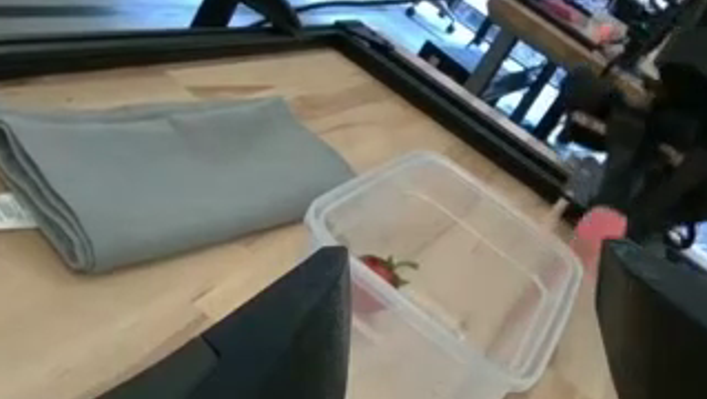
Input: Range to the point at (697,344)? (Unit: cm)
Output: Estimated at 7.4 centimetres.
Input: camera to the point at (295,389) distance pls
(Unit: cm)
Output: Somewhere near 7.6 centimetres.
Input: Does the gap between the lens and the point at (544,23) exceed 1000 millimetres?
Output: yes
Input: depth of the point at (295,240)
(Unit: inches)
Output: It's roughly 17.7 inches from the lens.
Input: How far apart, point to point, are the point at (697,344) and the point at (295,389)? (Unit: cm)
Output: The distance is about 4.2 centimetres.
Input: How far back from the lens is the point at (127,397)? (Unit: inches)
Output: I'd say 2.5 inches.
